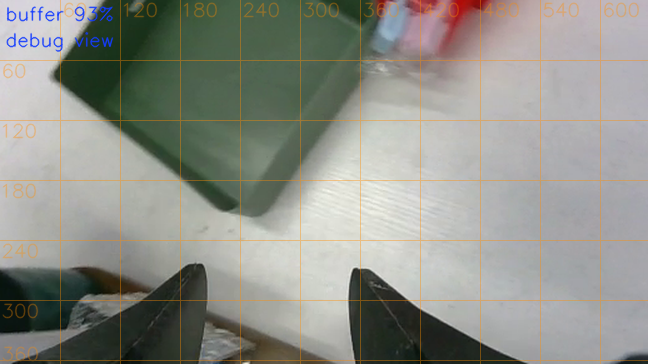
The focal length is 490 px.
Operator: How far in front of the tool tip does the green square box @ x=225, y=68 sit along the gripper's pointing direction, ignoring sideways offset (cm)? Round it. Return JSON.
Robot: {"estimate_cm": 29}
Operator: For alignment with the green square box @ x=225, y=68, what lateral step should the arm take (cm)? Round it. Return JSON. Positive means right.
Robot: {"right_cm": -5}
